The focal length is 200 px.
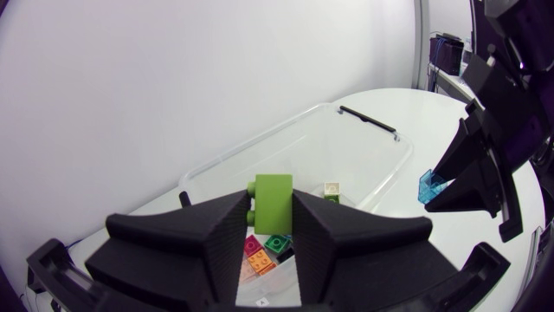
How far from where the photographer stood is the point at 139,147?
0.403 metres

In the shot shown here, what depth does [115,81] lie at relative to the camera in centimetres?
31.1

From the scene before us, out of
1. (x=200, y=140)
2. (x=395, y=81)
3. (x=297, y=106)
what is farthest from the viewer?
(x=395, y=81)

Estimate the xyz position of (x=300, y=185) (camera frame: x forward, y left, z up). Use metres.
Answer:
(0.376, -0.063, -0.087)

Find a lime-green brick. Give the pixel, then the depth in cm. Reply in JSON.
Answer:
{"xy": [273, 201], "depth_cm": 9.2}

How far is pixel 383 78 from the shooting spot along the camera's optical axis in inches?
35.22

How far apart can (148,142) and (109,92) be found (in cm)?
15.8

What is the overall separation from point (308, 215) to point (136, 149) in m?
0.475

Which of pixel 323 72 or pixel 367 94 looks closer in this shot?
pixel 323 72

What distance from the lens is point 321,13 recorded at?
1.736 ft

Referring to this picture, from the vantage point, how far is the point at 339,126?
1.070 ft

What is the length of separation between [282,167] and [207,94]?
268 millimetres

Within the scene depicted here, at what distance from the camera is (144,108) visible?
37.9 cm

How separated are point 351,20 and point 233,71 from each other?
20.72 inches

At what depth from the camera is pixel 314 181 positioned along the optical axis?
0.396 metres

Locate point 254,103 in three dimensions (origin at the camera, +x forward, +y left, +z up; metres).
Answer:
(0.545, 0.039, 0.106)

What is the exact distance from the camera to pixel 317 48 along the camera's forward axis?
0.586 meters

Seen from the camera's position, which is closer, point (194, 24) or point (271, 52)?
point (194, 24)
